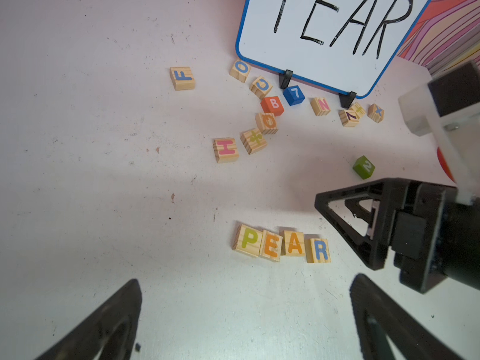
Given the gripper's current pointing direction, how far ahead of the fingertips is the block at column 226, row 150, in cm? Answer in JSON. Answer: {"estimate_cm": 20.1}
What's the distance from the claw tips to the green cube at column 364, row 168, in cm? Answer in JSON. Answer: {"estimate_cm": 35.5}
How should I move, left or right, to get my gripper in line with the block at column 226, row 150? Answer in JSON. Answer: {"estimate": "left"}
